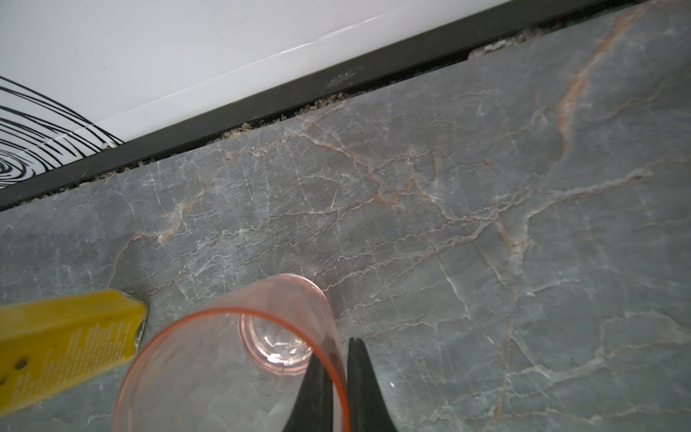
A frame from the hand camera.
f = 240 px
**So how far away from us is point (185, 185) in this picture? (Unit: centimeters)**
19.0cm

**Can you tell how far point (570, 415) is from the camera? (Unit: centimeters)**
11.8cm

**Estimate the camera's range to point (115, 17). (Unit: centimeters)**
13.9cm

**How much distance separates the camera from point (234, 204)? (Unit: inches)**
7.0in

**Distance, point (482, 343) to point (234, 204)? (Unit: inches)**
6.9in

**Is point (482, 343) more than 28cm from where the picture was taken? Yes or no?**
No

